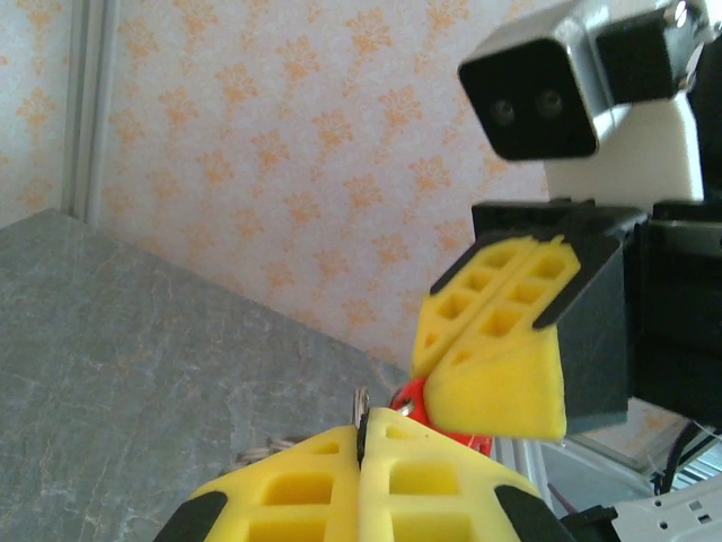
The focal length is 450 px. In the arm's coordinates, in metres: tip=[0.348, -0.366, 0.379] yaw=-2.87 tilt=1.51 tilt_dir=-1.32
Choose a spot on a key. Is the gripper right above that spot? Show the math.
Key: at (415, 396)
Going straight down, the gripper lands: below the picture
Gap right in the picture ≈ 0.020 m
Gap up in the picture ≈ 0.027 m
Picture right, in the arm's axes = (cos(yaw), sin(yaw)) = (cos(-2.87), sin(-2.87)) = (-0.963, -0.268)
Picture up, in the arm's axes = (-sin(yaw), cos(yaw)) = (0.268, -0.963)
Move = gap right * picture right + gap up * picture up = 0.020 * (-0.963, -0.268) + 0.027 * (0.268, -0.963) = (-0.012, -0.031) m
Goal = tip + move = (0.348, -0.366) + (-0.012, -0.031) = (0.336, -0.397) m
Length of the move = sqrt((-0.012)^2 + (-0.031)^2) = 0.033 m
Lined up (within 0.02 m)? 0.033 >= 0.02, so no
